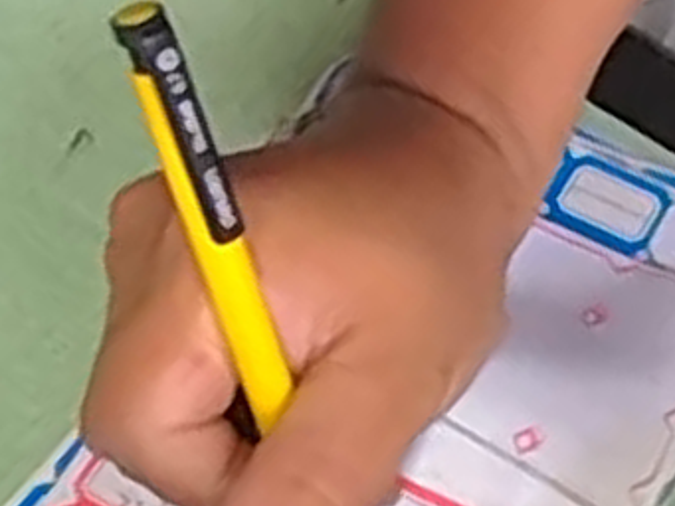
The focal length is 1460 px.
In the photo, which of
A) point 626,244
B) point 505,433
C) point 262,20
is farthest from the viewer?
point 262,20

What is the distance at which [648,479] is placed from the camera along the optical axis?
320 millimetres

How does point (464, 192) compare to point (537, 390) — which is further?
point (537, 390)

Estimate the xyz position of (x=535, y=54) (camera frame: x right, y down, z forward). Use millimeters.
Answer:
(43, -43, 316)

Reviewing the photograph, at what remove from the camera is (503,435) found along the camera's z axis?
328 millimetres

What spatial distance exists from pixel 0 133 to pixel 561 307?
0.504ft

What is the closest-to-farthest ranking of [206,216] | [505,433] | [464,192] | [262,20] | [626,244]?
[206,216] < [464,192] < [505,433] < [626,244] < [262,20]

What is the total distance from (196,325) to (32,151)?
5.48 inches

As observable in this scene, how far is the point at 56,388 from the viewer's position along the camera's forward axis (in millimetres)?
343

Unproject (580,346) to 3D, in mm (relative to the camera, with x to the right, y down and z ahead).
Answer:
(57, 22, 341)

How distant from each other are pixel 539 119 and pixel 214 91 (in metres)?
0.114

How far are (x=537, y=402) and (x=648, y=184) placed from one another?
0.073m

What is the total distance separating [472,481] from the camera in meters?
0.325

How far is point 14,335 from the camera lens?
353mm

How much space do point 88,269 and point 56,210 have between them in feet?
0.073

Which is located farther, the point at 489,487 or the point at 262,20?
the point at 262,20

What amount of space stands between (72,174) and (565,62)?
0.135 meters

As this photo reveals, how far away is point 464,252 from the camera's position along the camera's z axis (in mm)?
289

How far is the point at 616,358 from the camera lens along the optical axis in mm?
338

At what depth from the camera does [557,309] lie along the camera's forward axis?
35.0cm

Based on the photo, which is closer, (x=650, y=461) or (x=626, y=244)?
(x=650, y=461)

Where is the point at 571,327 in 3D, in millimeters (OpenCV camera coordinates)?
(56, 18, 346)

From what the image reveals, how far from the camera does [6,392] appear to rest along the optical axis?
0.344 metres
